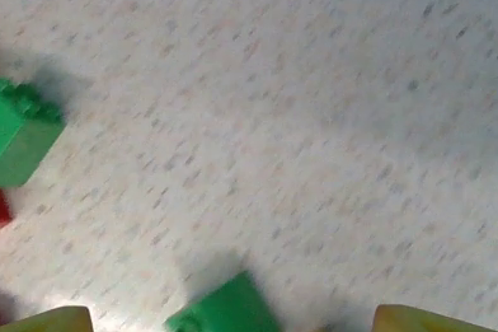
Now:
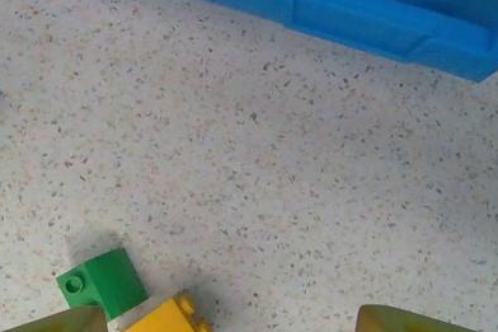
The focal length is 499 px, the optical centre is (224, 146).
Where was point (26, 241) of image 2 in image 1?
[129, 261]
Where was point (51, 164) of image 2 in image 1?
[150, 167]
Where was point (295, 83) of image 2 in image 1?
[475, 30]
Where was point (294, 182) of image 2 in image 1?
[478, 178]
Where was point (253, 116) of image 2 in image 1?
[412, 85]
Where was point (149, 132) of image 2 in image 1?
[267, 119]
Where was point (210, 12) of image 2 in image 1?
out of view
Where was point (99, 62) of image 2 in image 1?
[196, 30]
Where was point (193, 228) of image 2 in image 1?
[335, 245]
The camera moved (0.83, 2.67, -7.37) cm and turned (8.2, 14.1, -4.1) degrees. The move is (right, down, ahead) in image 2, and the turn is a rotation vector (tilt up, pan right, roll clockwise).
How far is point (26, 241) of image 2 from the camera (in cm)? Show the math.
Match in image 1: (129, 261)
Lens distortion: small
With the camera's turn undone = (129, 261) rotated by (-8.2, -14.1, 4.1) degrees = (-28, 341)
Disparity in y = 341 - 241 = 100 px
Pixels from centre = 341 - 146 = 195 px
Depth = (focal length * move down - pixels from centre * move ahead) / disparity = (499 * 2.67 - 195 * (-7.37)) / 100 = (1332.33 - (-1437.15)) / 100 = 2769.48 / 100 = 27.7 cm
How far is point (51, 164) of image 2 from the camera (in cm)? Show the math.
Match in image 1: (150, 167)
Lens distortion: small
With the camera's turn undone = (150, 167) rotated by (-8.2, -14.1, 4.1) degrees = (10, 233)
Disparity in y = 233 - 164 = 69 px
Pixels from centre = 233 - 146 = 87 px
Depth = (focal length * move down - pixels from centre * move ahead) / disparity = (499 * 2.67 - 87 * (-7.37)) / 69 = (1332.33 - (-641.19)) / 69 = 1973.52 / 69 = 28.6 cm
